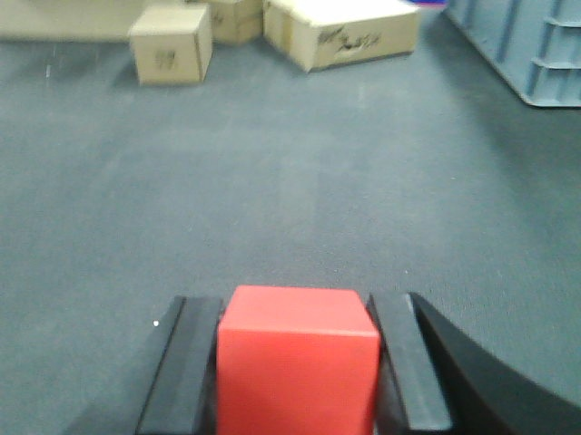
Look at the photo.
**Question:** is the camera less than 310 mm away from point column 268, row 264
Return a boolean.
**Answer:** false

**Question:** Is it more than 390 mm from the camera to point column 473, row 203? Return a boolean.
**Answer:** true

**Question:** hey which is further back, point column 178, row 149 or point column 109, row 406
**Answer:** point column 178, row 149

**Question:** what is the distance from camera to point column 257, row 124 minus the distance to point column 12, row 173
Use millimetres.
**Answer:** approximately 98 mm

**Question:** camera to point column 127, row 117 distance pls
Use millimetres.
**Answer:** approximately 714 mm

